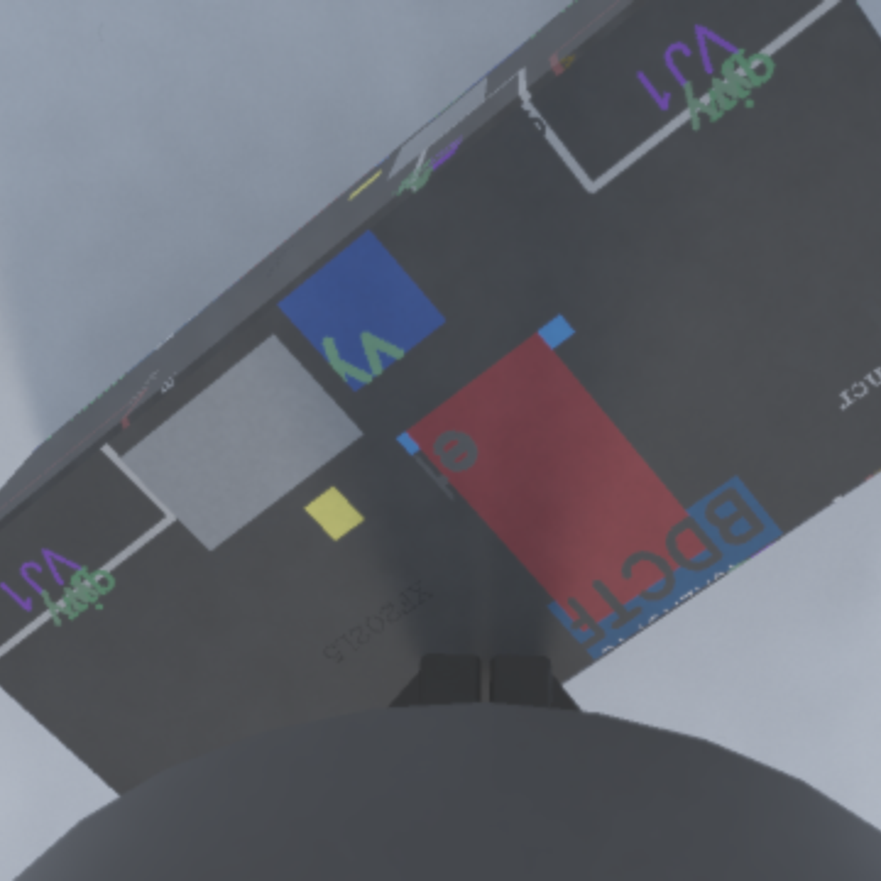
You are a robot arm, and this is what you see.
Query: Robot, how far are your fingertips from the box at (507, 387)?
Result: 35 millimeters
